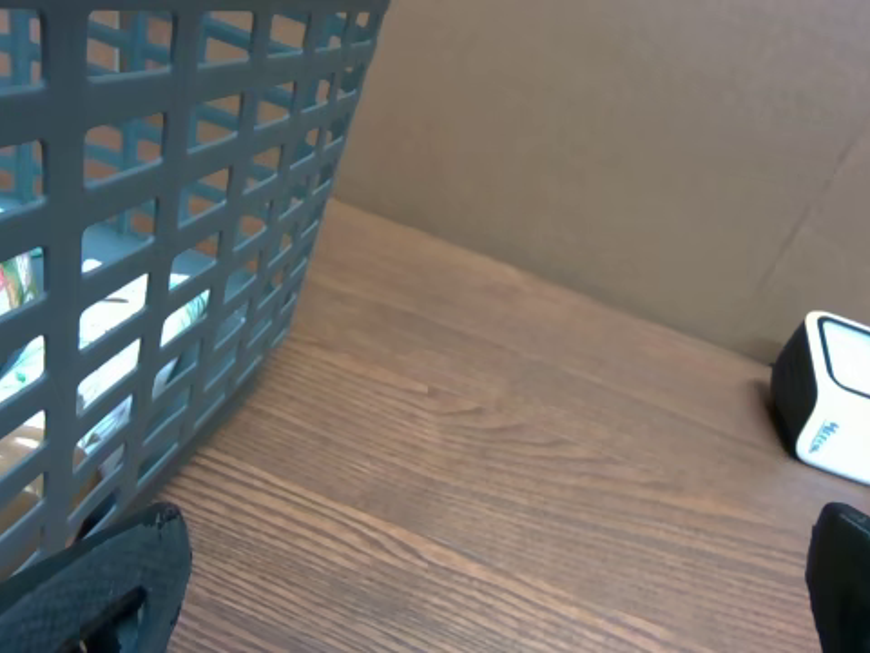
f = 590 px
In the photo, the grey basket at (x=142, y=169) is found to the left of the gripper.
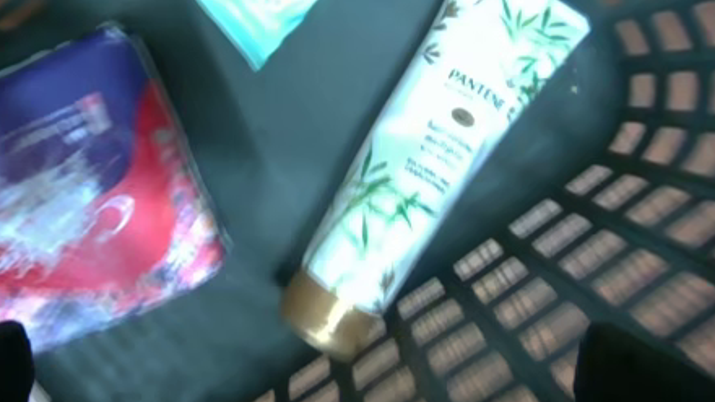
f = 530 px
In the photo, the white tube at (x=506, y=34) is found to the right of the gripper.
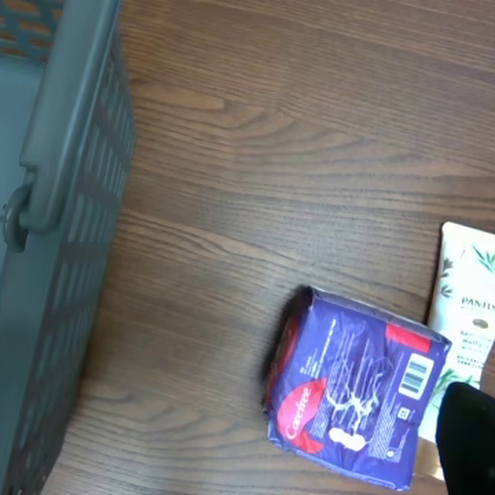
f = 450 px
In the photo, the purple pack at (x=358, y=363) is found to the right of the gripper.
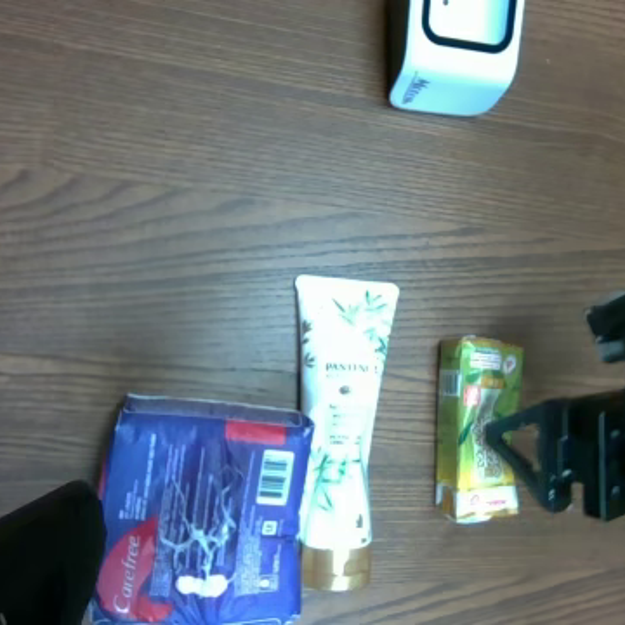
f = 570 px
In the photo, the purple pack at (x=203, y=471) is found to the left of the gripper.
